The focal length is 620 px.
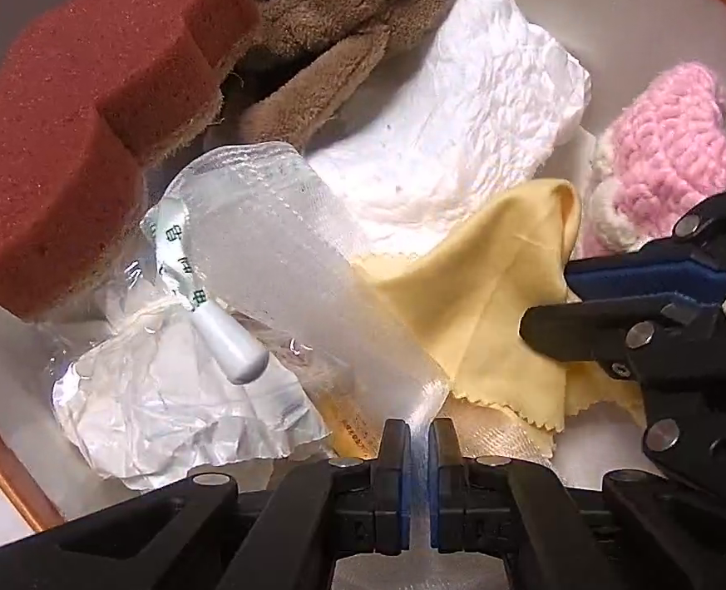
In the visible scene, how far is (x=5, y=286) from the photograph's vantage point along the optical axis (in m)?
0.133

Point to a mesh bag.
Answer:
[289,247]

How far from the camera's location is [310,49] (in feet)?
0.641

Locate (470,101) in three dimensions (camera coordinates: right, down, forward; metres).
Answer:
(0.033, -0.061, 0.187)

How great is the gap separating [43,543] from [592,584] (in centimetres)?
7.0

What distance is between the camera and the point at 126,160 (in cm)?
15.0

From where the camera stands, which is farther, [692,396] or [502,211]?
[502,211]

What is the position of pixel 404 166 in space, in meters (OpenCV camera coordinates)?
(0.013, -0.040, 0.191)

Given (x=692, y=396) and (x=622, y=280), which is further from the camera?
(x=622, y=280)

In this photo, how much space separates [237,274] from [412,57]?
4.23 inches

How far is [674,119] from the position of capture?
154mm

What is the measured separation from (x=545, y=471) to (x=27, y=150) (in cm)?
13.9

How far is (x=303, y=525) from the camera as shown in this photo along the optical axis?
0.082 meters

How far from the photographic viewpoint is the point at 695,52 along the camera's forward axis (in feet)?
0.549

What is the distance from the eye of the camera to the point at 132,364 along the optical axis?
0.139 meters

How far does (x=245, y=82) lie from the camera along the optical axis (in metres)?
0.200

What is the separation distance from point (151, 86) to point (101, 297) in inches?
2.19
